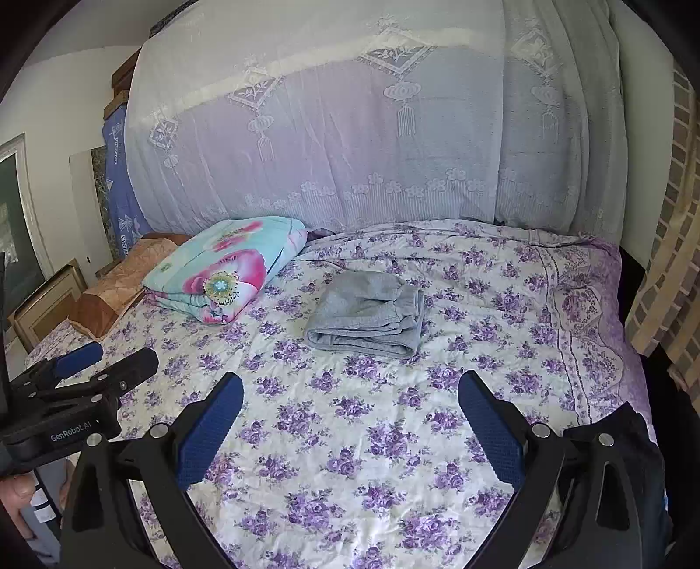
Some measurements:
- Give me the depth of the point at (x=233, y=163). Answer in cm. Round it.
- Approximately 78 cm.
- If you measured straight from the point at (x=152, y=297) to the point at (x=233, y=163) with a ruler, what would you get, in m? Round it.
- Somewhere around 0.53 m.
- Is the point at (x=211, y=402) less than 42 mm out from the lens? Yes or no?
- No
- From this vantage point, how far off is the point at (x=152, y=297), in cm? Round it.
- Estimated at 71 cm.
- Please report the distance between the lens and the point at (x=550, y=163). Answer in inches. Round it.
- Roughly 19 in from the viewpoint.
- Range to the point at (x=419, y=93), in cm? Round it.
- It's roughly 53 cm from the lens.
